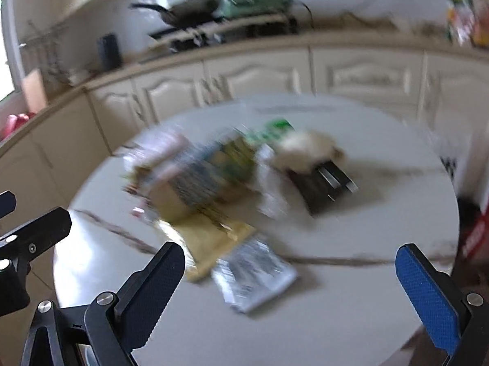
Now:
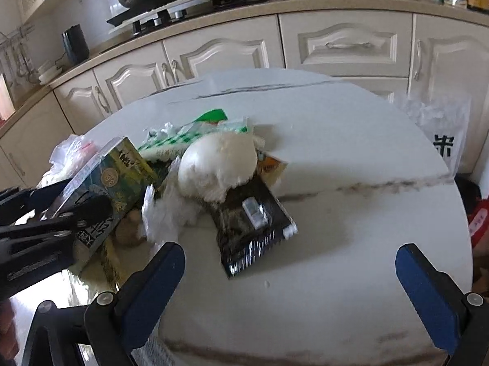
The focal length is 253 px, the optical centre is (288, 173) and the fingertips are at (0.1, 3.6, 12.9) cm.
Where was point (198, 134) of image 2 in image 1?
[275, 134]
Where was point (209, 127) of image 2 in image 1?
[279, 130]
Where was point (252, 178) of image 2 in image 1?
[327, 161]
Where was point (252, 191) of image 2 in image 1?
[327, 168]
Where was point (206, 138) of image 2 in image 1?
[298, 133]
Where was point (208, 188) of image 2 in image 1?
[302, 162]
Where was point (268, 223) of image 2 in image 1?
[339, 184]
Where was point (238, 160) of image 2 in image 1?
[321, 146]
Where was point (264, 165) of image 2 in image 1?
[331, 154]
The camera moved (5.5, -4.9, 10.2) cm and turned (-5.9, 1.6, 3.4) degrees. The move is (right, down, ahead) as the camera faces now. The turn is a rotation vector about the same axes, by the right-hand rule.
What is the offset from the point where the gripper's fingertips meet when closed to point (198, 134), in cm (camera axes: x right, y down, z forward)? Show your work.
Match in image 1: (275, 134)
Lens distortion: too large to triangulate
Estimated depth ≈ 23.9 cm
Right of the camera ≈ -8.9 cm
Down from the camera ≈ -3.9 cm
Offset = (right, down, depth) - fingertips = (-8.9, -3.9, 23.9) - (0.1, 3.6, 12.9) = (-9.0, -7.5, 11.0) cm
Between the fingers? no
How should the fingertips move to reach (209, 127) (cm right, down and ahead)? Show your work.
Match in image 1: (279, 130)
Lens distortion: too large to triangulate
Estimated depth ≈ 24.9 cm
Right of the camera ≈ -8.1 cm
Down from the camera ≈ -4.7 cm
Offset = (right, down, depth) - fingertips = (-8.1, -4.7, 24.9) - (0.1, 3.6, 12.9) = (-8.2, -8.3, 12.0) cm
Between the fingers? no
